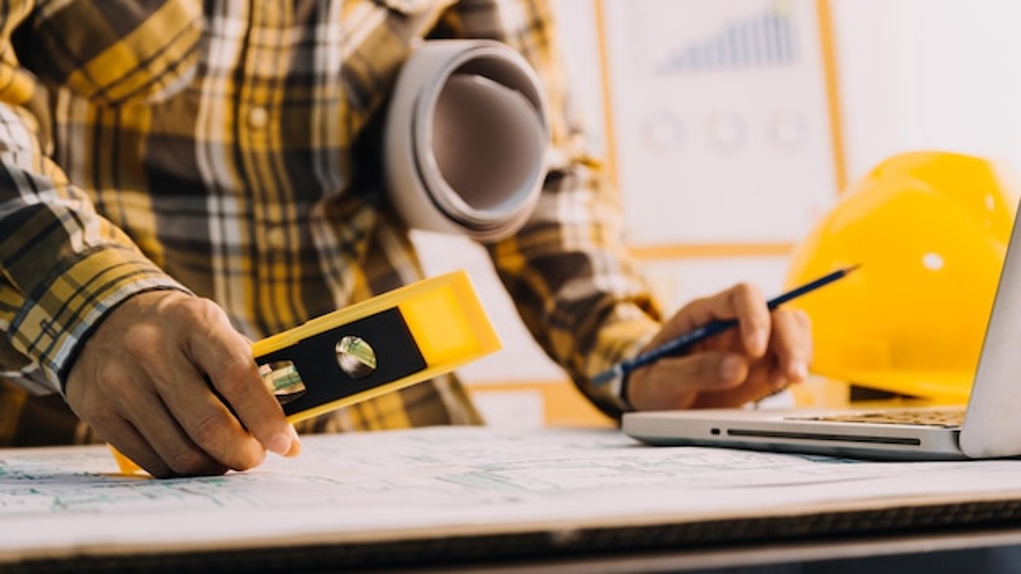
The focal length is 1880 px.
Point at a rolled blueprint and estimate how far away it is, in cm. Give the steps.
Pixel: (467, 139)
Opposite edges: (465, 234), (468, 41)
Size in the image = √((468 − 465)² + (234 − 41)²) = 193 px
True size ≈ 14.3 cm
Distance from the camera = focal length × true size ÷ size in the image = 1880 × 14.3 ÷ 193 = 139.3 cm
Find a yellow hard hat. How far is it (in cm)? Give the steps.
Pixel: (907, 273)
Opposite edges: (861, 384), (959, 155)
Size in the image = √((959 − 861)² + (384 − 155)²) = 249 px
True size ≈ 16.9 cm
Distance from the camera = focal length × true size ÷ size in the image = 1880 × 16.9 ÷ 249 = 127.6 cm
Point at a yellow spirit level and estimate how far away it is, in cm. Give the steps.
Pixel: (372, 346)
Opposite edges: (114, 450), (483, 310)
Size in the image = √((483 − 114)² + (450 − 310)²) = 395 px
True size ≈ 19.7 cm
Distance from the camera = focal length × true size ÷ size in the image = 1880 × 19.7 ÷ 395 = 93.8 cm
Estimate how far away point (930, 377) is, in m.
1.258
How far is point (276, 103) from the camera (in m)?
1.394
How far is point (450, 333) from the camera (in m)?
0.935
